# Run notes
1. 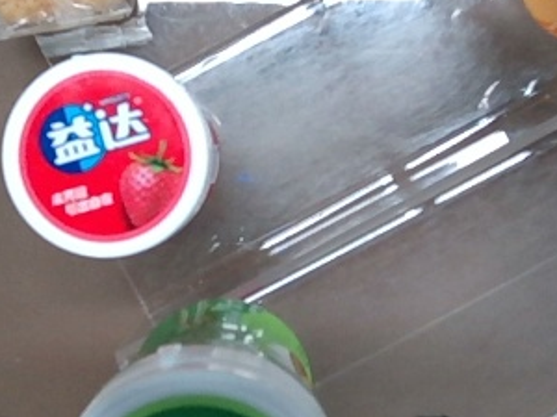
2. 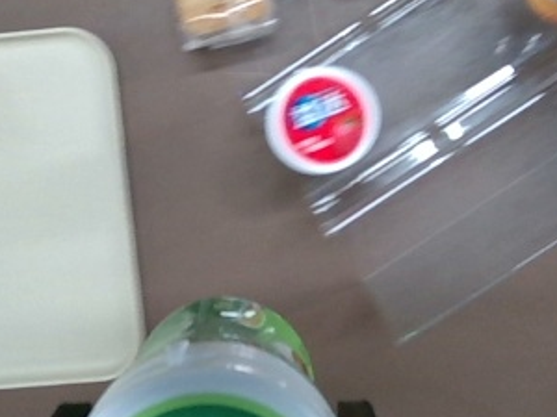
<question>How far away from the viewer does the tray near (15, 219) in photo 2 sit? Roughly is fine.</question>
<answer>Depth: 54 cm.</answer>
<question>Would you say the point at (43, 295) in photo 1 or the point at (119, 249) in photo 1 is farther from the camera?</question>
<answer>The point at (43, 295) in photo 1 is more distant.</answer>
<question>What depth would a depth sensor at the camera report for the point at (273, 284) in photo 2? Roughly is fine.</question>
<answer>Around 55 cm.</answer>
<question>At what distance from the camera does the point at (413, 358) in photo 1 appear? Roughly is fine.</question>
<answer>It's about 36 cm away.</answer>
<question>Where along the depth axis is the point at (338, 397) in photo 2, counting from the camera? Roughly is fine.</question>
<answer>The point at (338, 397) in photo 2 sits about 56 cm away.</answer>
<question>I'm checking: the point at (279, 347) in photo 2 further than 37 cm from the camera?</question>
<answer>no</answer>
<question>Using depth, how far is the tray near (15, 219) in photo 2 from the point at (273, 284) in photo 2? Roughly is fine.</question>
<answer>That's roughly 20 cm.</answer>
